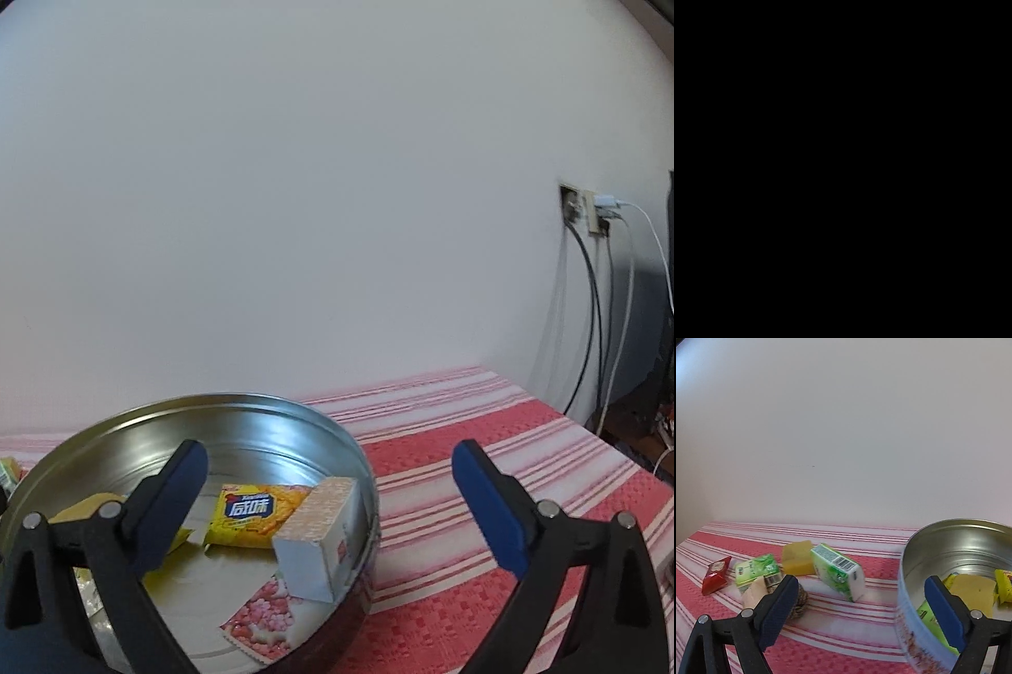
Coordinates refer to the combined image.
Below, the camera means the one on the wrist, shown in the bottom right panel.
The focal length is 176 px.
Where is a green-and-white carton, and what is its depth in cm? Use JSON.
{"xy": [838, 572], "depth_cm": 17.4}
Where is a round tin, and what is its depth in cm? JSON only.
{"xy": [915, 623], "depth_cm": 10.0}
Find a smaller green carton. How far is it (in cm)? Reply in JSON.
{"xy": [757, 570], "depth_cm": 20.1}
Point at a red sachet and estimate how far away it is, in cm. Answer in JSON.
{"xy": [716, 575], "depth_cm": 18.8}
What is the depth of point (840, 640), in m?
0.148
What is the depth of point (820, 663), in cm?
12.4
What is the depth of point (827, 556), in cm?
19.3
